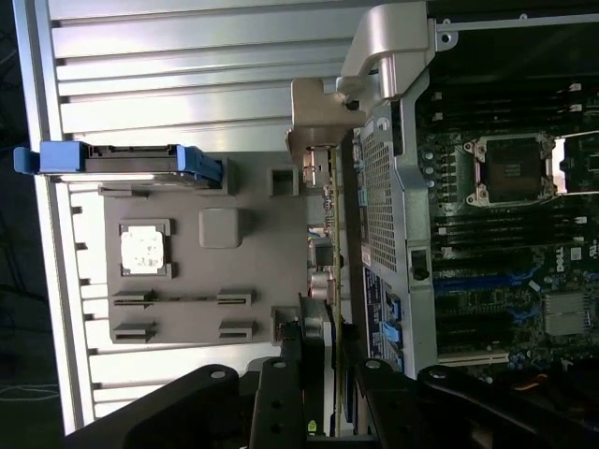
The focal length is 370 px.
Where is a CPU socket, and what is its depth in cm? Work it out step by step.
Location: (512, 164)
Endpoints: (475, 172), (551, 168)
Size in pixels = sqrt((551 - 475)**2 + (172 - 168)**2) = 76 px
True size ~ 8.1 cm
Distance = focal length * true size / size in pixels = 370 * 8.1 / 76 = 39.4 cm
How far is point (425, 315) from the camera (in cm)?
24.2
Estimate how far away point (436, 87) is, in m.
0.37
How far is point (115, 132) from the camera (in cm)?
39.9
